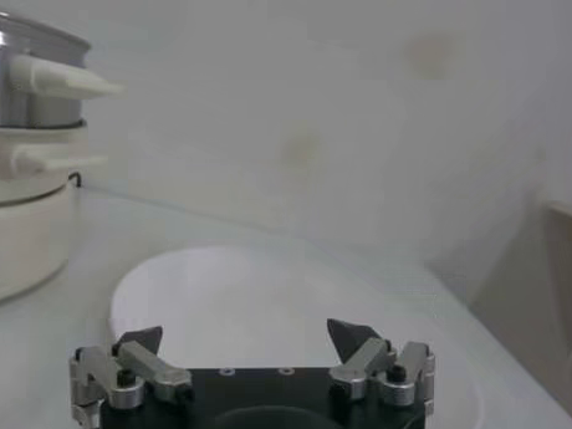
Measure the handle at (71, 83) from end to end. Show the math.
Real size ≈ 8.0 cm
Edge pixels: (11, 70), (115, 93)
Size in pixels = √((115 - 11)² + (93 - 70)²) = 107 px
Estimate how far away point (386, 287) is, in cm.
56.0
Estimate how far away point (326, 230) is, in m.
0.691
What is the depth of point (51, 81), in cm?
27.8
